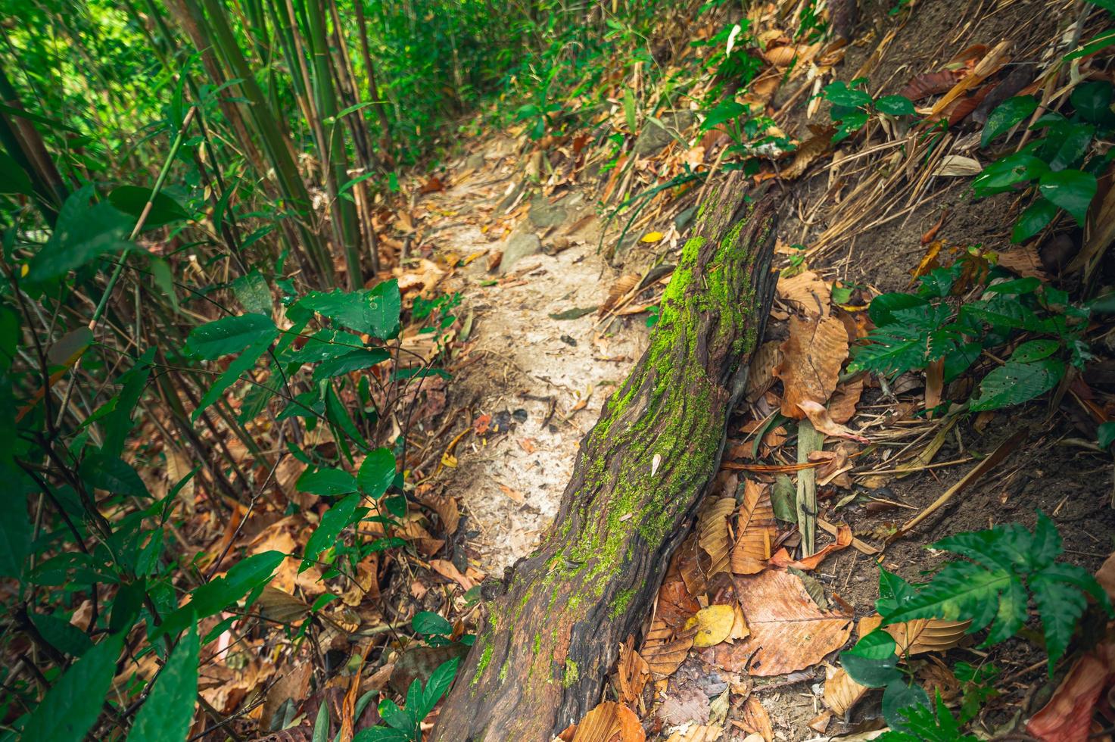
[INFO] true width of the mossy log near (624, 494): 20.7 cm
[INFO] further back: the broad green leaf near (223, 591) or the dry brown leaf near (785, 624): The dry brown leaf
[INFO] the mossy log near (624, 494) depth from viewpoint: 111.7 cm
